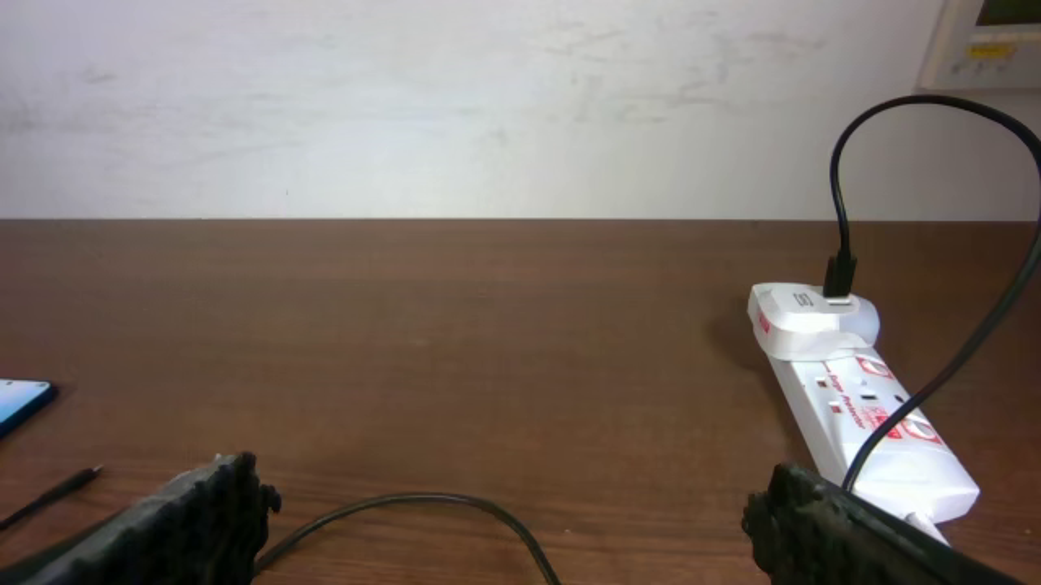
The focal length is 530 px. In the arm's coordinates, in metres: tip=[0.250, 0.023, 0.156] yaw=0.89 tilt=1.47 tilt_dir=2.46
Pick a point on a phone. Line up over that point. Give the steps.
Phone: pixel (26, 395)
Going straight down, the gripper lands: below the picture
Error right in the picture: about -0.355 m
Error up in the picture: about 0.214 m
Picture right, in the arm's axes = (cos(yaw), sin(yaw)) = (cos(0.89), sin(0.89)) = (0.629, 0.777)
Picture up, in the arm's axes = (-sin(yaw), cos(yaw)) = (-0.777, 0.629)
Move = error right * picture right + error up * picture up = -0.355 * (0.629, 0.777) + 0.214 * (-0.777, 0.629) = (-0.390, -0.141) m
Target = tip + move = (0.250, 0.023) + (-0.390, -0.141) = (-0.140, -0.118) m
Distance to move = sqrt((-0.390)^2 + (-0.141)^2) = 0.415 m
Lined up before the move (within 0.02 m)? 0.415 >= 0.02, so no
